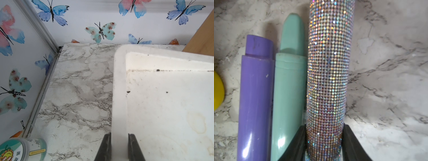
what's the forward distance to the small labelled tub @ 16,154 from the fingertips along the approach axis
around 7.2 centimetres
How big is the sideways gap from the hand to the small labelled tub @ 16,154, and which way?
24.8 centimetres to the left
From the end effector's own viewpoint, up or down to point at the small labelled tub @ 16,154?
down
